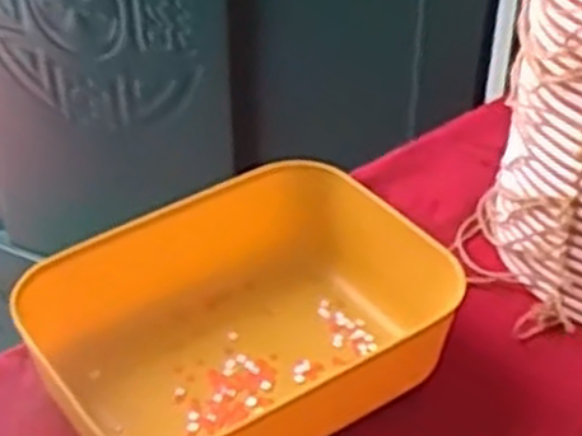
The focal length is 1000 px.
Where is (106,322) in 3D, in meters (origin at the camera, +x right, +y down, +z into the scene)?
(-0.094, 0.053, 0.502)

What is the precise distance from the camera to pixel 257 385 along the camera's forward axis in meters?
0.50

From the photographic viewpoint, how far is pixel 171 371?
1.629 ft

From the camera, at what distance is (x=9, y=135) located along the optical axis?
1073mm

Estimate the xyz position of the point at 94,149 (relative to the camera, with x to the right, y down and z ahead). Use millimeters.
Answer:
(-197, -69, 995)

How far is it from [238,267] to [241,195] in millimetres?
40

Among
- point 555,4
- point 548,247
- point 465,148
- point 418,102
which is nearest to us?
point 555,4

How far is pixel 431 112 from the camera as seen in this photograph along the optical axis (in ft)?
2.46

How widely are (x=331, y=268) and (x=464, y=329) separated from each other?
8.0 cm

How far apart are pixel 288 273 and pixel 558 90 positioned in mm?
168

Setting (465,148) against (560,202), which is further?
(465,148)

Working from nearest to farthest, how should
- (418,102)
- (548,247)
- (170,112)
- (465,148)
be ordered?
(548,247) → (465,148) → (418,102) → (170,112)

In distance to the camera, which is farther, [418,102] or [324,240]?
[418,102]

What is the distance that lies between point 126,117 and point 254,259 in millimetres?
438

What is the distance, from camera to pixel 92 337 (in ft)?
1.63

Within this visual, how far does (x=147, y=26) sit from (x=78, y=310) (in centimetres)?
42.3

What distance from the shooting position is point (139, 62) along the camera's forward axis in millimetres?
891

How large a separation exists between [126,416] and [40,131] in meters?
0.64

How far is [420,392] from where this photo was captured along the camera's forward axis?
488mm

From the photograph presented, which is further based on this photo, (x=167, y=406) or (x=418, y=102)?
(x=418, y=102)

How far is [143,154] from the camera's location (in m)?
0.97

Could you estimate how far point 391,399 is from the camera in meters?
0.48

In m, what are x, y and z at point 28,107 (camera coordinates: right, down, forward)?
(-0.275, -0.117, 1.035)
